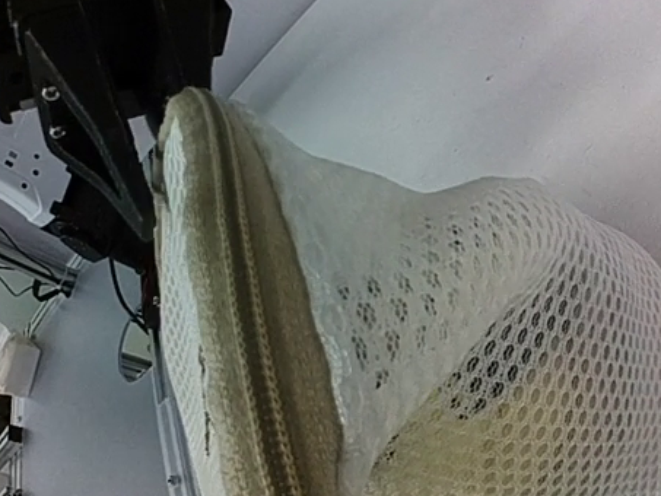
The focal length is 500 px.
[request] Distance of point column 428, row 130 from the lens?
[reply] Looks like 15.0 in.
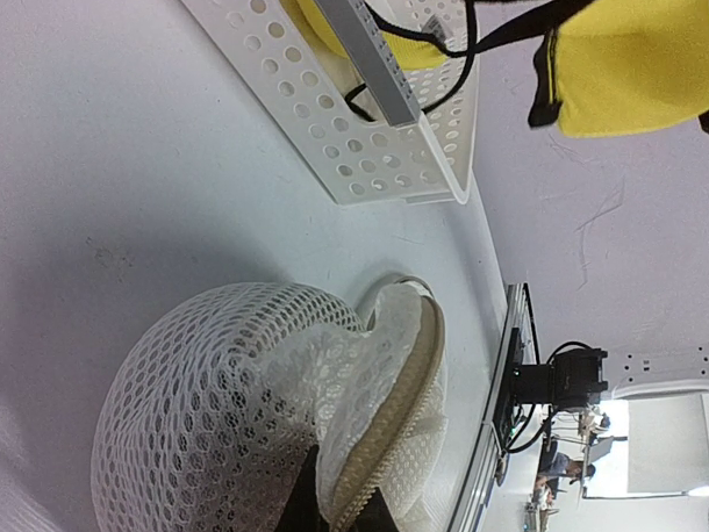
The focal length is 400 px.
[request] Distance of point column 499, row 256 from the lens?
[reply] Looks like 25.6 in.
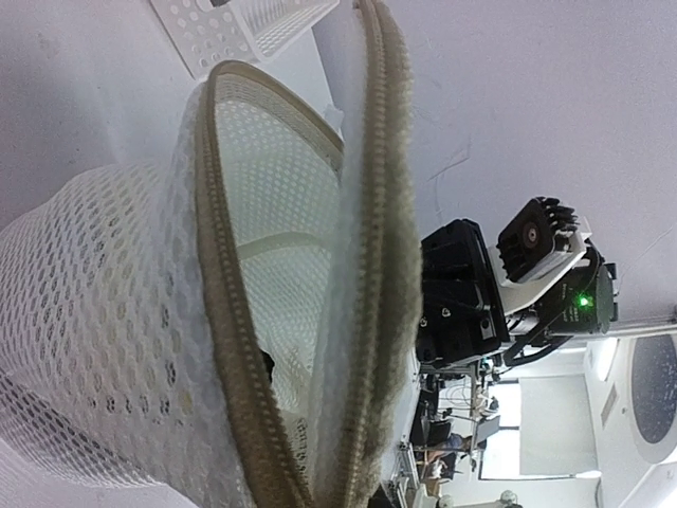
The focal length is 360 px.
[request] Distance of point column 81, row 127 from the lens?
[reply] Looks like 7.9 in.
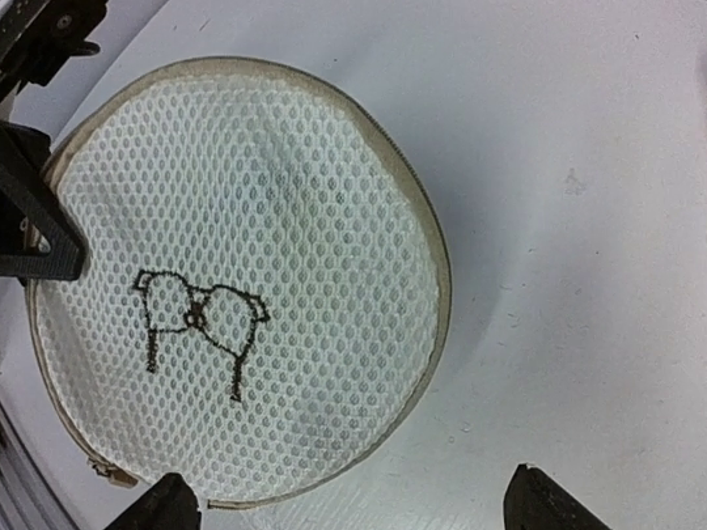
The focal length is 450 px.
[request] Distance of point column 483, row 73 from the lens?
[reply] Looks like 13.0 in.
